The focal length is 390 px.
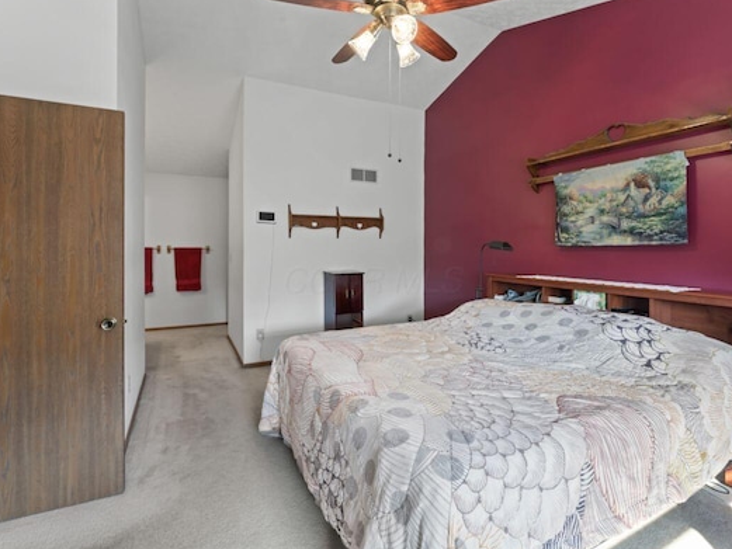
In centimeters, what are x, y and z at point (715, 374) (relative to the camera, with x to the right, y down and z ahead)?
(150, 43, 163)

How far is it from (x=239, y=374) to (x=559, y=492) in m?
3.29

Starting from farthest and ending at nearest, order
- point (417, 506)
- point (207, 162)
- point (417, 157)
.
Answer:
point (207, 162), point (417, 157), point (417, 506)

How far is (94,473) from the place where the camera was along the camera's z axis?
1.88 m

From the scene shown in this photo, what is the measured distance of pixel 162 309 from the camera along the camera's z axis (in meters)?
6.26

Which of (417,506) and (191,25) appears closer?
(417,506)

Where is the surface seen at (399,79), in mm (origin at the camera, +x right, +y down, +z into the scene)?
(361, -2074, 4142)

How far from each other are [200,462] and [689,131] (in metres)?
3.42

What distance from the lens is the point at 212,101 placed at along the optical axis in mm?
4286

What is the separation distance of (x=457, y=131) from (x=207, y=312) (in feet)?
16.1

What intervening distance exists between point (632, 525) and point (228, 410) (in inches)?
102

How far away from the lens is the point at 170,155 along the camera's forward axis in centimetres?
552

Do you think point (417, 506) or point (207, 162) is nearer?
point (417, 506)

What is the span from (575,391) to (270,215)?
10.7ft

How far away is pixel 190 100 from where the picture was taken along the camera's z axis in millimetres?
4228

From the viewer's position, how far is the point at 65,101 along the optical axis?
2.09m

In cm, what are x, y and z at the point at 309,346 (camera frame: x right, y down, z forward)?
(-32, 42, 224)

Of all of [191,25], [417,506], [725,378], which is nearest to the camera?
[417,506]

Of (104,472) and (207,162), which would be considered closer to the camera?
(104,472)

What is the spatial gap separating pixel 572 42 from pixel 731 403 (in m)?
2.64

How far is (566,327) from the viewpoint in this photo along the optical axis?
2.13 meters

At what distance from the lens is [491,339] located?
2325 mm

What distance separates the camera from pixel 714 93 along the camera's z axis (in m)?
2.15
